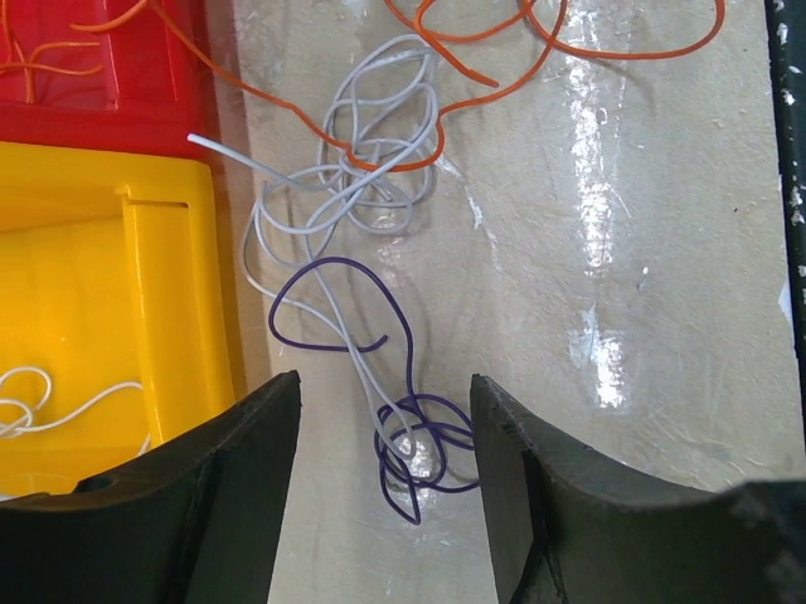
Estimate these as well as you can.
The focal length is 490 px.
Would the hand remain short of the yellow plastic bin at (110,283) following a 11cm forward move along its axis? Yes or no?

no

Does the end effector need a leftward or rightward shift to align with the yellow plastic bin at (110,283)? Answer in a sentence.

With respect to the fingers, the yellow plastic bin at (110,283) is located on the left.

Side offset from my fingertips to the red plastic bin at (141,106)? I need it in cm. Answer in a sentence.

The TCP must translate sideways to align with the red plastic bin at (141,106), by 7.8cm to the left.

Tool tip moves 20cm along its heading. Still short of the red plastic bin at (141,106) afterwards? Yes or no?

no

